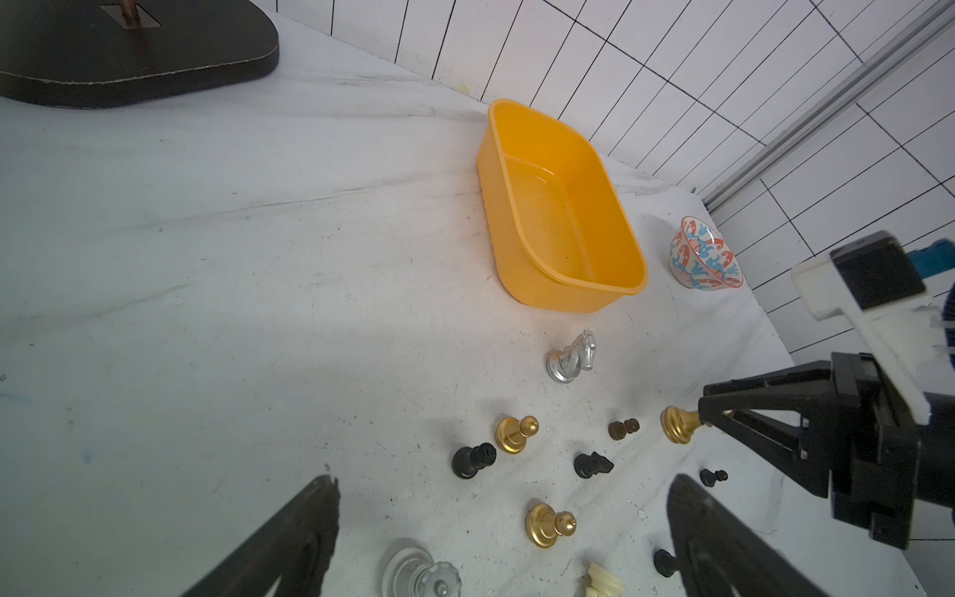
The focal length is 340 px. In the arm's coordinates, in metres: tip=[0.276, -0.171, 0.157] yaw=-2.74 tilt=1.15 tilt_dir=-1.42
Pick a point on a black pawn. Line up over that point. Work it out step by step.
Black pawn: pixel (472, 458)
Where the gripper would land: (376, 522)
Offset right in the image ≈ 0.046 m
Offset up in the image ≈ 0.032 m
Image right, in the arm's axes = (cos(yaw), sin(yaw)) = (cos(-2.74), sin(-2.74)) = (-0.920, -0.391)
Image up, in the arm's axes = (-sin(yaw), cos(yaw)) = (0.391, -0.920)
Move = offset right * image right + offset up * image up = 0.046 * (-0.920, -0.391) + 0.032 * (0.391, -0.920) = (-0.030, -0.047) m
Target = tip + move = (0.276, -0.171) + (-0.030, -0.047) = (0.246, -0.218) m
Length of the move = sqrt((-0.030)^2 + (-0.047)^2) = 0.056 m
Lined up to begin with (within 0.02 m)? 0.056 >= 0.02, so no
